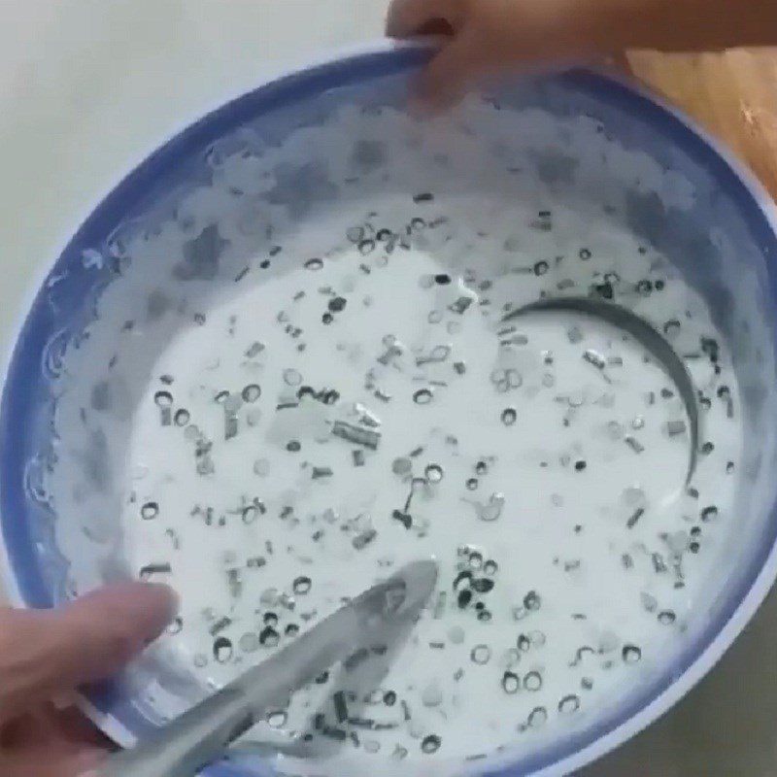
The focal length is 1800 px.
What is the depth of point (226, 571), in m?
0.584
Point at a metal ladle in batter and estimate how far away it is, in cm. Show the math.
Position in the image: (644, 339)
Opposite edges: (547, 298), (698, 411)
Apparent size = √((698 − 547)² + (411 − 298)²) = 189 px
Physical size ≈ 6.3 cm
Depth = focal length × physical size / apparent size = 1800 × 6.3 / 189 = 60.0 cm
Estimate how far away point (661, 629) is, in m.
0.556
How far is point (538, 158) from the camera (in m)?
0.618
